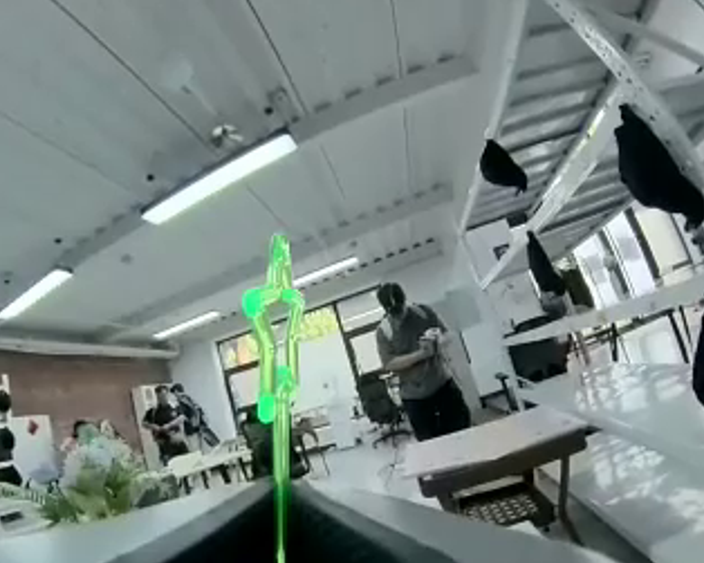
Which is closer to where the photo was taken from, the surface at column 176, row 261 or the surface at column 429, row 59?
the surface at column 429, row 59
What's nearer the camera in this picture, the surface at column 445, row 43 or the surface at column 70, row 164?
the surface at column 70, row 164
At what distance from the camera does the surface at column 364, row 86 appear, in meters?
2.47 m
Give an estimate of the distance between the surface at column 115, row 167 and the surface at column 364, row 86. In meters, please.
2.00 m
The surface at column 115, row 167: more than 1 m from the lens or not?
yep
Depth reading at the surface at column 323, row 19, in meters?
1.82 m
